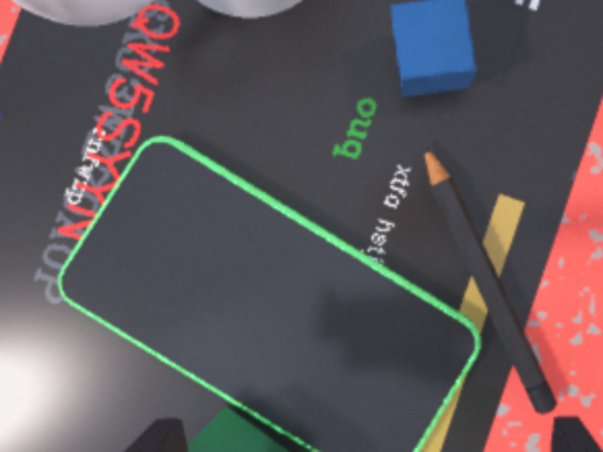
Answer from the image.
Between the phone at (271, 312) and the cube at (432, 46), which is further from where the shot was taken?
Answer:
The phone
Between the spot at (162, 50) and the pencil at (490, 287), which is further from where the shot was taken?
Answer:
The spot at (162, 50)
Between the spot at (434, 15) and the spot at (217, 444), which is further from where the shot was taken?
Answer:
The spot at (217, 444)
Between the spot at (562, 50) and the spot at (13, 275), which is further from where the shot was taken?
Answer:
The spot at (13, 275)
